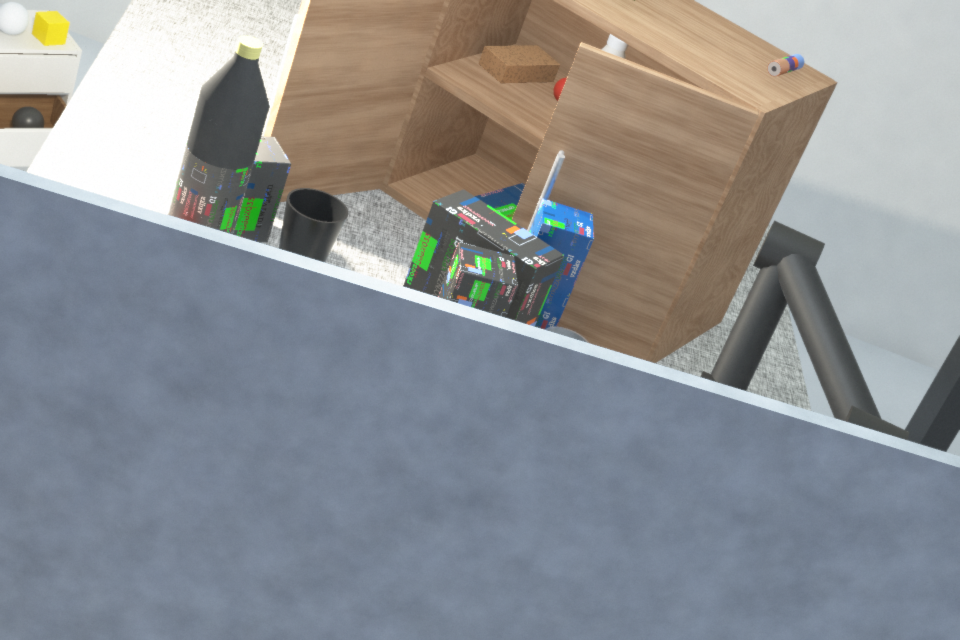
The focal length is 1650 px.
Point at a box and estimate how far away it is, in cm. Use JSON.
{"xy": [519, 64], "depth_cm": 240.7}
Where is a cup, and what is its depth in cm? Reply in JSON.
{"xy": [312, 223], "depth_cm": 212.5}
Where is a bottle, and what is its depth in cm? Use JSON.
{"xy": [223, 142], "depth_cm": 204.1}
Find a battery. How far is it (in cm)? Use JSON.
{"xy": [785, 65], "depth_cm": 220.8}
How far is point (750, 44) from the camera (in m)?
2.286
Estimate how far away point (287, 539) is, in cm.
164.6
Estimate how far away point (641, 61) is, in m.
2.435
